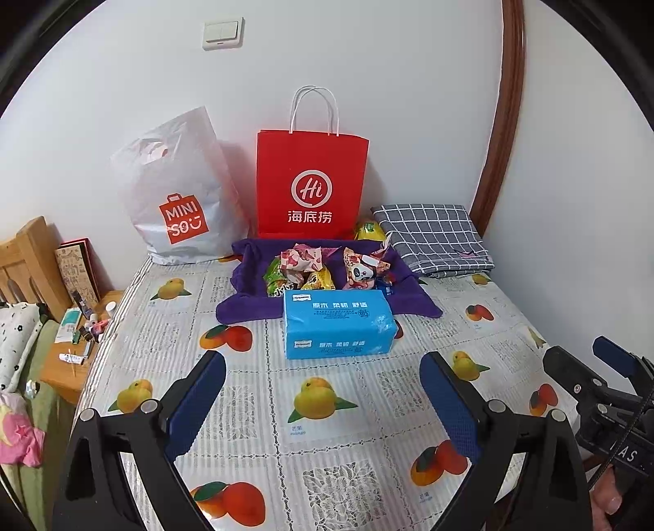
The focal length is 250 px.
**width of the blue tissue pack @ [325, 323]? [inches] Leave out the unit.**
3.8

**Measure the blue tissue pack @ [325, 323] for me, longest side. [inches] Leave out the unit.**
6.0

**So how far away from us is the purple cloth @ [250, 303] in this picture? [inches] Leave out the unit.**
15.0

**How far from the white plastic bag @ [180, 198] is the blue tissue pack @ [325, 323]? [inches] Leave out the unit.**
14.2

